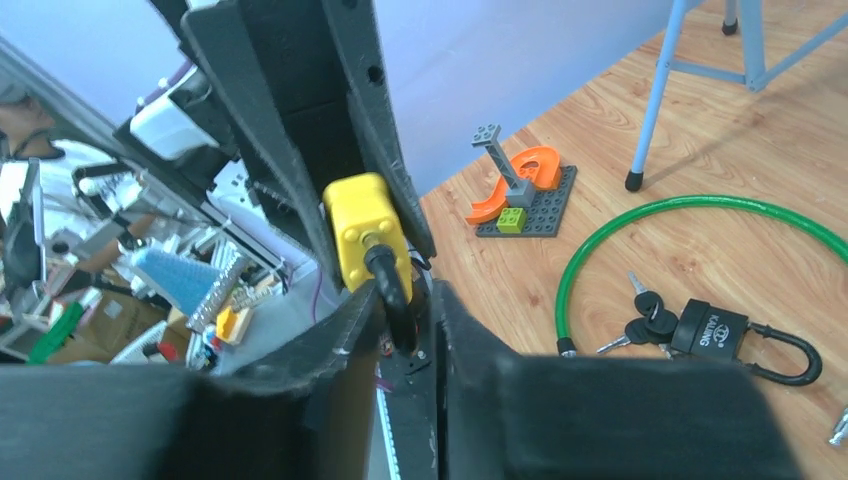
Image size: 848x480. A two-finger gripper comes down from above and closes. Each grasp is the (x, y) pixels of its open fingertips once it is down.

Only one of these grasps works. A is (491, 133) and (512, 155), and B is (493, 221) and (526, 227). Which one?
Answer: A

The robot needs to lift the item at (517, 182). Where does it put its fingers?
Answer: [[472, 159], [513, 134]]

